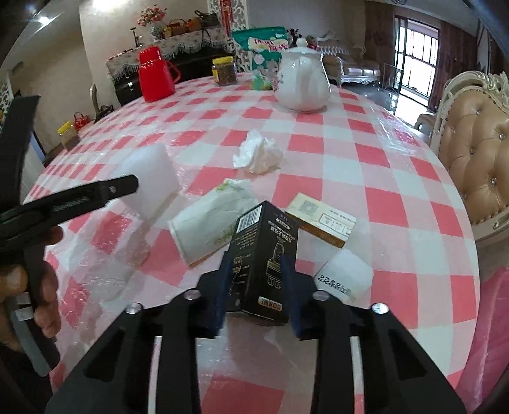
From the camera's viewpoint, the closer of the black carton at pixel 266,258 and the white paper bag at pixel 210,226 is the black carton.
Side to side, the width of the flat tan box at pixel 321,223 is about 33 mm.
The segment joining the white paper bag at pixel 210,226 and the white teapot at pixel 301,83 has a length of 326 mm.
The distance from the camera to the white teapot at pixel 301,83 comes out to 315 mm.
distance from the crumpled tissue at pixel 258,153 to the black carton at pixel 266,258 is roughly 132 mm
